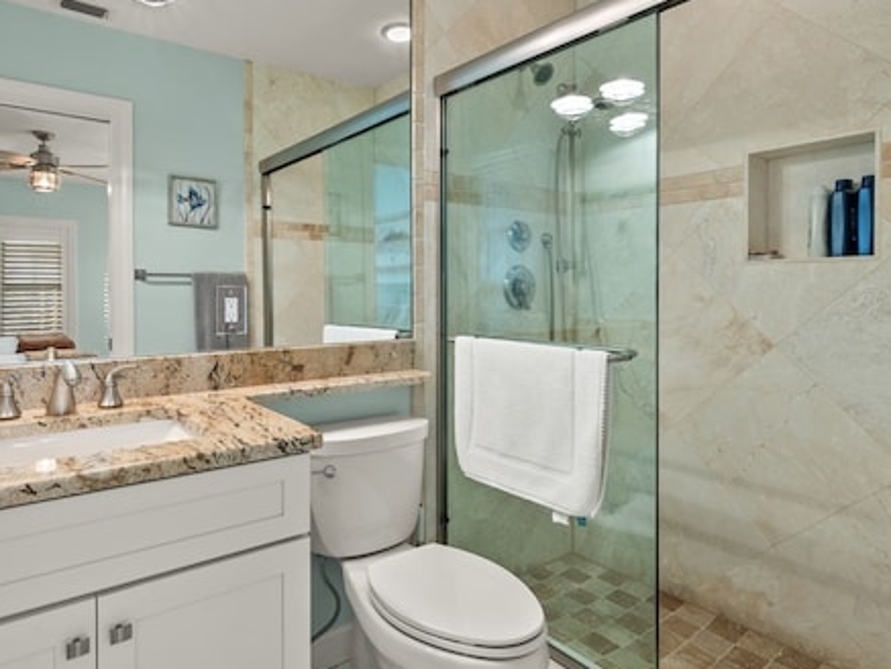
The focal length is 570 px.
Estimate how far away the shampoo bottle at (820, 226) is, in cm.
184.8
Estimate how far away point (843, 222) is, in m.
1.789
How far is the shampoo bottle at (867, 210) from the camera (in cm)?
174.0
